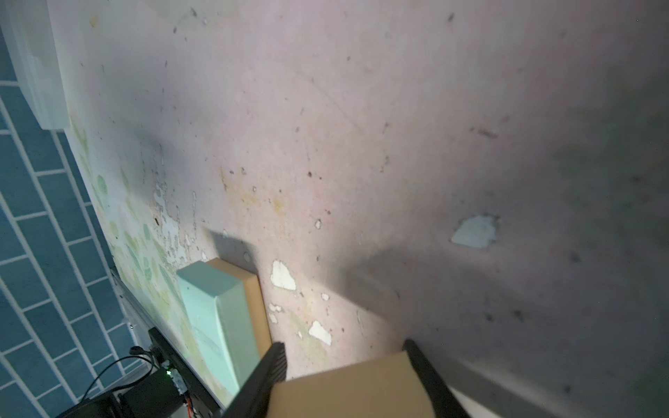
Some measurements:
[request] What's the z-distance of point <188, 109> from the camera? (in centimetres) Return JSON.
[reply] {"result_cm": 13.9}
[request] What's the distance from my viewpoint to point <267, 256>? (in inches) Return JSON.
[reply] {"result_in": 5.3}
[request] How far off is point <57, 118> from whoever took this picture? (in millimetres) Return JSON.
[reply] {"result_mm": 309}
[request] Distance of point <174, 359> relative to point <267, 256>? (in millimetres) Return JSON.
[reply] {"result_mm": 341}
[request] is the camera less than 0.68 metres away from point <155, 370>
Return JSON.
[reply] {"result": true}
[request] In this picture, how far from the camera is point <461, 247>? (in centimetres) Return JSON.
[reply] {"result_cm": 7.2}
